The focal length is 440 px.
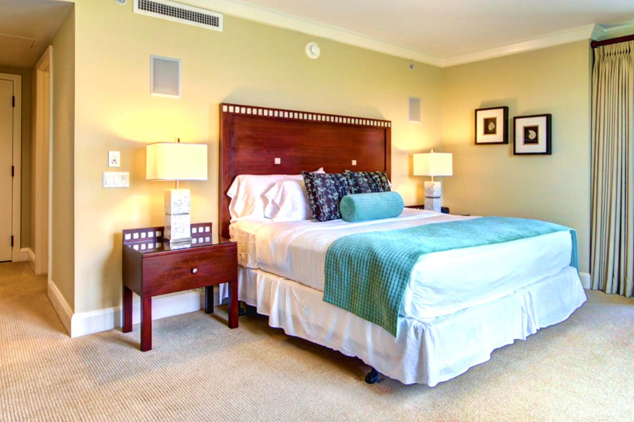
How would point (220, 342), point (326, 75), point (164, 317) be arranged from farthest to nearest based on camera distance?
point (326, 75), point (164, 317), point (220, 342)

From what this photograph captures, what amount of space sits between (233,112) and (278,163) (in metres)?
0.63

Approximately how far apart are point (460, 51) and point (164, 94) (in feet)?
11.4

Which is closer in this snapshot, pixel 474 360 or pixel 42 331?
pixel 474 360

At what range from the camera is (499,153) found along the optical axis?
16.1ft

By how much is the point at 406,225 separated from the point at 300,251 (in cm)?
90

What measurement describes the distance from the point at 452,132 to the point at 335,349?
3.69 metres

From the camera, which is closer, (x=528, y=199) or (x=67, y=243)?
(x=67, y=243)

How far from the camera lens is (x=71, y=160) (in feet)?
11.4

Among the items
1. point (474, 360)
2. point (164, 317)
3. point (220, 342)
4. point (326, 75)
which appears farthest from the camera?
point (326, 75)

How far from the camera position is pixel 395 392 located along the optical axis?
2.39 m

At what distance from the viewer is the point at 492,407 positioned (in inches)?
85.8

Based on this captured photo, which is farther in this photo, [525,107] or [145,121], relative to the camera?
[525,107]

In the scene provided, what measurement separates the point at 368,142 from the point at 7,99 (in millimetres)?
4468

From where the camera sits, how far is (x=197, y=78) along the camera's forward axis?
3.80m

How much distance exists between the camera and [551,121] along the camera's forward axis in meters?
4.35

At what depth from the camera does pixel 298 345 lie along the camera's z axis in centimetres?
310

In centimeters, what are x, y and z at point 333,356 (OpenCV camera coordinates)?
(12, 93, 289)

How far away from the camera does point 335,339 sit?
2717 millimetres

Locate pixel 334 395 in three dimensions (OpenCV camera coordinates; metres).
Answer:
(0.11, 0.98, 2.40)

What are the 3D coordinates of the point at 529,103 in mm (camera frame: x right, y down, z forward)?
(2378, -1199, 4536)

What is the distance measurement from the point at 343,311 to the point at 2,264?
5114mm

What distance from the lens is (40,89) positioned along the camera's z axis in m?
5.27
